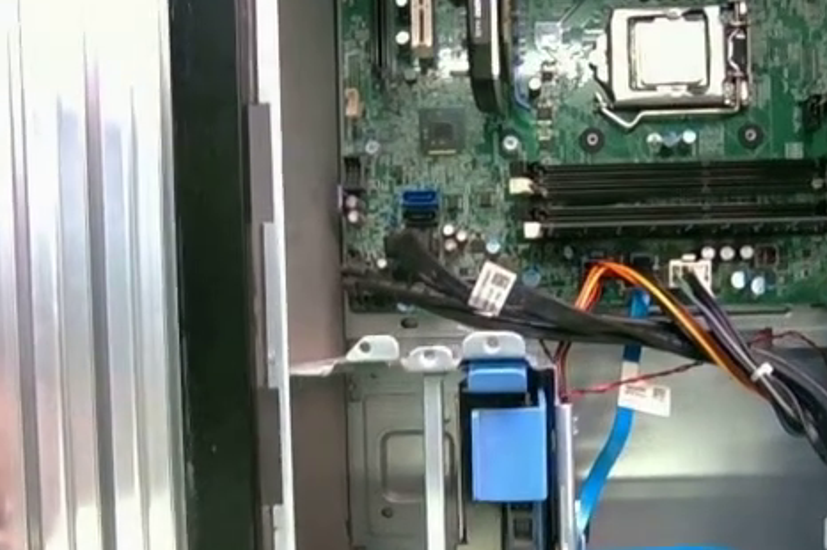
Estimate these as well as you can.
[request] To push the motherboard at (577, 91) off the nearer of the photo's left and right edges, which side of it do I poke, left or right?
[reply] left
[request] To find the motherboard at (577, 91) in a copy of this photo flipped top-to-bottom, should you look on the right or left?
[reply] right
